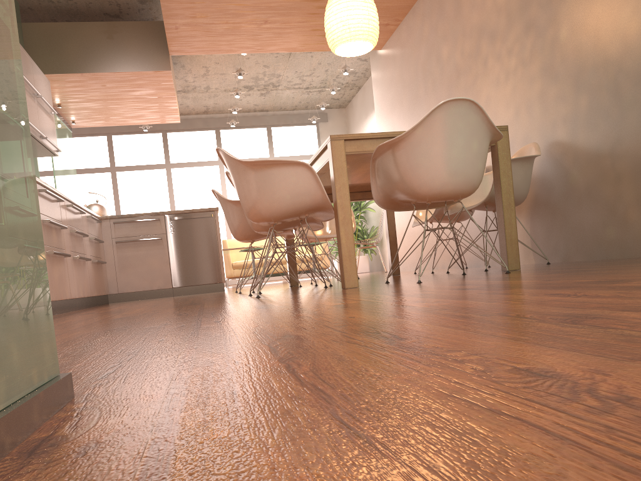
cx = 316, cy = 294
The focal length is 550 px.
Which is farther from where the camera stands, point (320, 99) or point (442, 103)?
point (320, 99)

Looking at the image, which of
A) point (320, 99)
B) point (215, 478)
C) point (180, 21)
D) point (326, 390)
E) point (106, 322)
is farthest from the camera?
point (320, 99)

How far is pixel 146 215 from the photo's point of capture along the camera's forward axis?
5.75 meters

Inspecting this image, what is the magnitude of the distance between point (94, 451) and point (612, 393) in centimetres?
36

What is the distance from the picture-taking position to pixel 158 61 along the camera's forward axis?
643 cm

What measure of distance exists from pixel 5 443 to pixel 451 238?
4.52m

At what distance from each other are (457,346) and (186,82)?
30.7 ft

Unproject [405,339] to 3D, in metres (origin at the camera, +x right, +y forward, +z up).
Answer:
(0.12, 0.76, -0.06)

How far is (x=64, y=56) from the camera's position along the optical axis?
20.4 ft

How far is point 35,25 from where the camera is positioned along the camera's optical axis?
243 inches

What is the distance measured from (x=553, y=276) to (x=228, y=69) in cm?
778

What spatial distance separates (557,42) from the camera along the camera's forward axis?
12.0 feet

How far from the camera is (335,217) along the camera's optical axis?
117 inches

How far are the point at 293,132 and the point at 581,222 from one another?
8360 millimetres

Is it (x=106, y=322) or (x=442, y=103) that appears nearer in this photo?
(x=106, y=322)

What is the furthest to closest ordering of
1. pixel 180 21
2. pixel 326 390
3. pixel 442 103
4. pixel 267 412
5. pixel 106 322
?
pixel 180 21 → pixel 442 103 → pixel 106 322 → pixel 326 390 → pixel 267 412

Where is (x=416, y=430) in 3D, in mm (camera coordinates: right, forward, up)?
(63, 347, -86)

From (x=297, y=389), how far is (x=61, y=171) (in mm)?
7851

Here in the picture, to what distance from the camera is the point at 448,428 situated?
0.35 meters

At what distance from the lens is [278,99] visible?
1036 cm

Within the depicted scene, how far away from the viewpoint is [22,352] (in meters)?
0.47

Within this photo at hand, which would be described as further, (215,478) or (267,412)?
(267,412)

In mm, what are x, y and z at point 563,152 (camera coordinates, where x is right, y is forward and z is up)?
(1662, 3724, 954)
